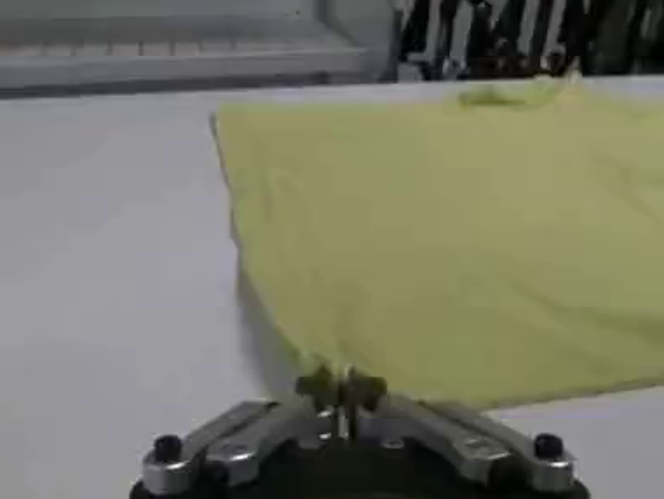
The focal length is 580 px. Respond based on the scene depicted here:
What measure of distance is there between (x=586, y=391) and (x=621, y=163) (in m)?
0.291

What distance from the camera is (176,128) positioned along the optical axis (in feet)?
1.698

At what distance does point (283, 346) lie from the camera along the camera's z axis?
10.70 inches

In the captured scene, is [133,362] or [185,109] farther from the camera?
[185,109]

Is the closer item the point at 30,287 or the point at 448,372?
the point at 448,372

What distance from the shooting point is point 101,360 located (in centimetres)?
25.9

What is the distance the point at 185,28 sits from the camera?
4.040 feet

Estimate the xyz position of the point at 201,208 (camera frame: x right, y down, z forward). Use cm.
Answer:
(-8.9, -2.8, 38.9)

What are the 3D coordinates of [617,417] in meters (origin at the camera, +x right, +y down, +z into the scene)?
(0.119, 0.070, 0.245)

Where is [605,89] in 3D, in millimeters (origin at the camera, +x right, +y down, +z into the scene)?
(317, -186, 680)

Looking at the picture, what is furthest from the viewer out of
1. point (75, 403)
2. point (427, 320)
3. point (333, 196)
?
point (333, 196)

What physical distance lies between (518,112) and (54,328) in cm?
48.7

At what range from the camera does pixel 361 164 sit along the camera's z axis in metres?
0.457

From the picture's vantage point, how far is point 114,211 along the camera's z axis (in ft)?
1.247

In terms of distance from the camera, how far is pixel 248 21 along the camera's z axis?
52.01 inches

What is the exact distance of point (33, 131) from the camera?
499 millimetres

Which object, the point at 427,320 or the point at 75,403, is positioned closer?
the point at 75,403

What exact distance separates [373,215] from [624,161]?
0.799 ft

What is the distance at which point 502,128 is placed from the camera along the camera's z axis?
55.3cm

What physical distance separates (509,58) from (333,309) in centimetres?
120.6

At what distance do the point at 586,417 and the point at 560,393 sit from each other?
14 millimetres

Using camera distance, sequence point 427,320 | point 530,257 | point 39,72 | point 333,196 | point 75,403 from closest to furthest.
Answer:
point 75,403, point 427,320, point 530,257, point 333,196, point 39,72

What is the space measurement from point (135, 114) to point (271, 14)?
937mm
